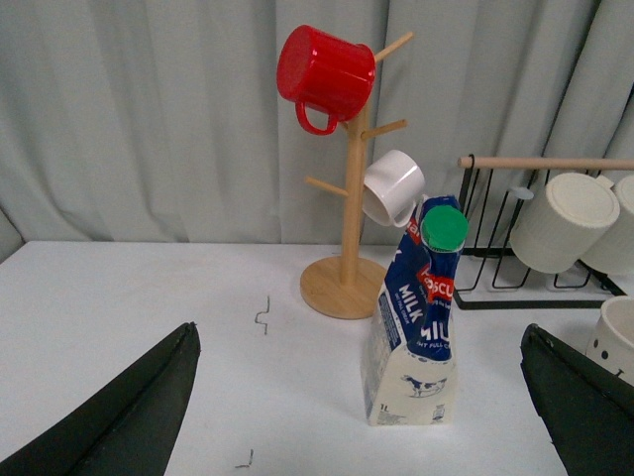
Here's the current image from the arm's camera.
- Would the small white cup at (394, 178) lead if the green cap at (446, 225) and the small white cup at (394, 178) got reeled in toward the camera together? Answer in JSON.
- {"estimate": "no"}
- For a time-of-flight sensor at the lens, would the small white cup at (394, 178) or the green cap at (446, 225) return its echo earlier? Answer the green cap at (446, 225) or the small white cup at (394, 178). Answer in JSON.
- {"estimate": "the green cap"}
